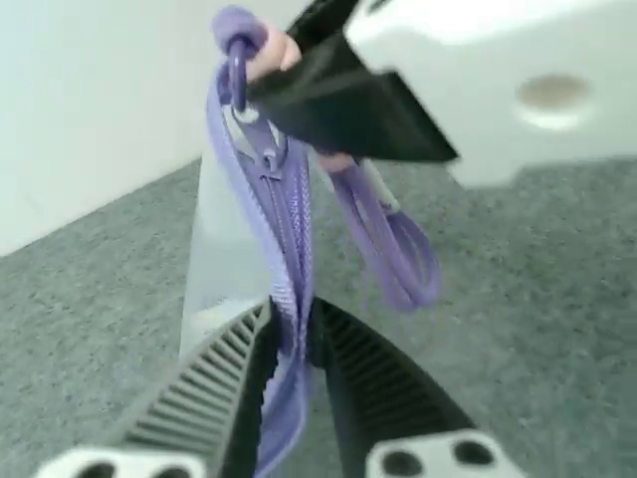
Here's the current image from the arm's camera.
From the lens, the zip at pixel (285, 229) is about 5.0 in away.
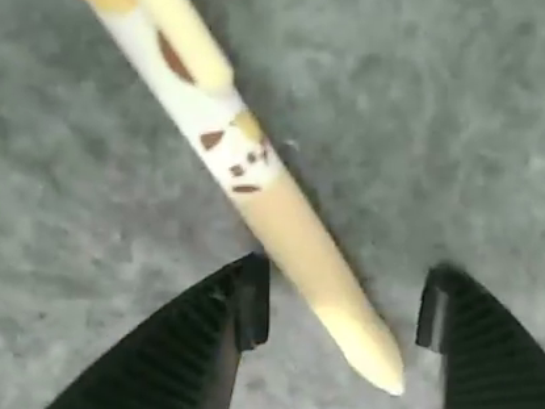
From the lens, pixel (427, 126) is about 3.9 in away.
